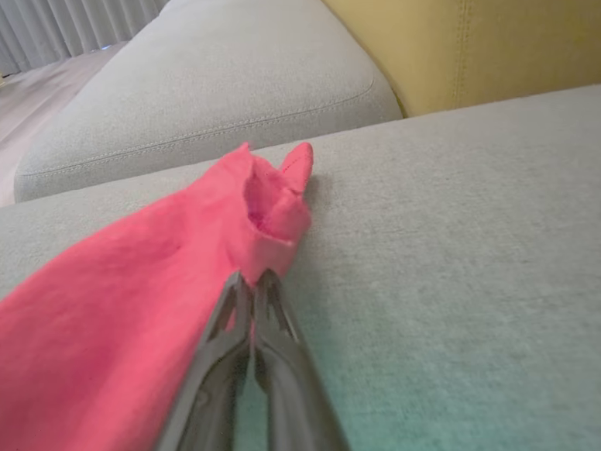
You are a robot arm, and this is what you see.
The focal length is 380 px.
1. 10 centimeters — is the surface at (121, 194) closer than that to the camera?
No
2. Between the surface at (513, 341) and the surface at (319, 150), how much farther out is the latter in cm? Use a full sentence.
The distance from the camera to the surface at (319, 150) minus the distance to the surface at (513, 341) comes out to 14.7 centimeters.
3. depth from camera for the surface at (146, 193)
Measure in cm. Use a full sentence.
The range from the camera to the surface at (146, 193) is 28.4 centimeters.
